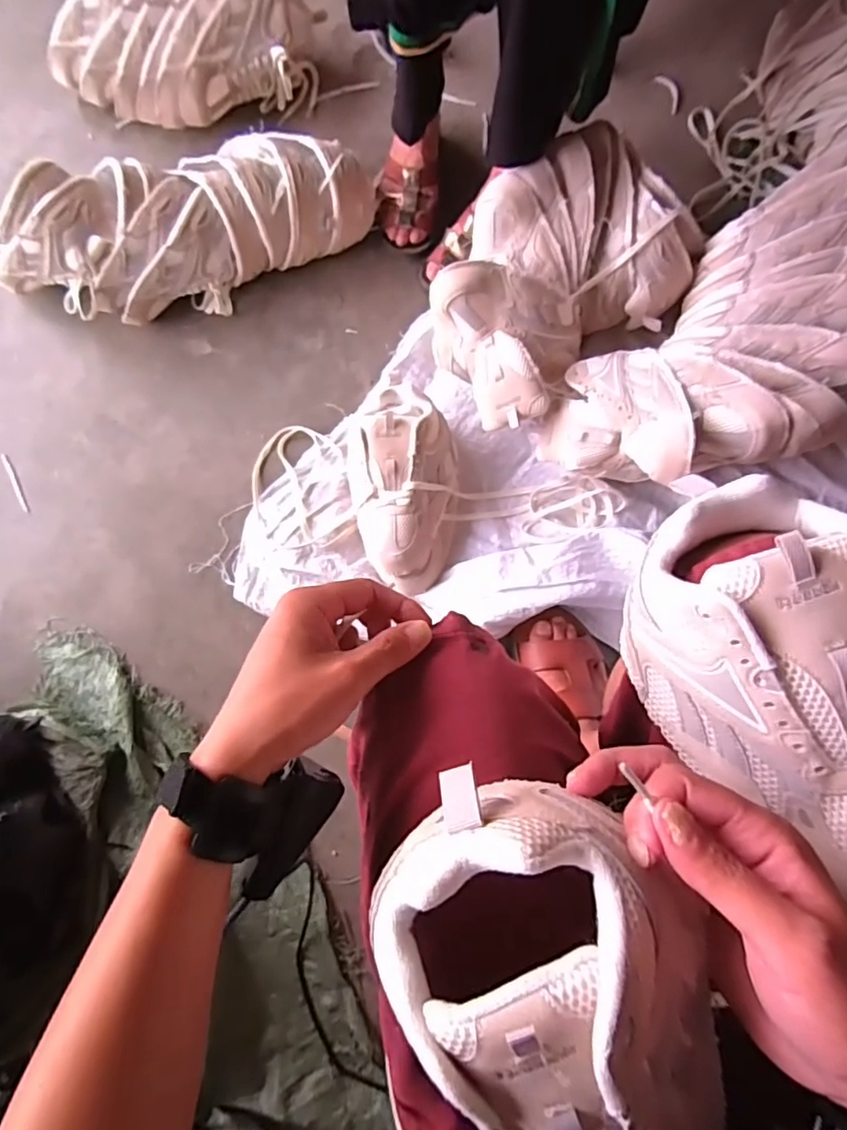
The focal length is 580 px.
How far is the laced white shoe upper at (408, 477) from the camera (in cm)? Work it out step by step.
Edges: (406, 383), (406, 595)
True span ≈ 28.5 cm
Span in the image = 595 - 383 = 212 px
Depth = focal length × true span / span in the image = 580 × 28.5 / 212 = 78.0 cm
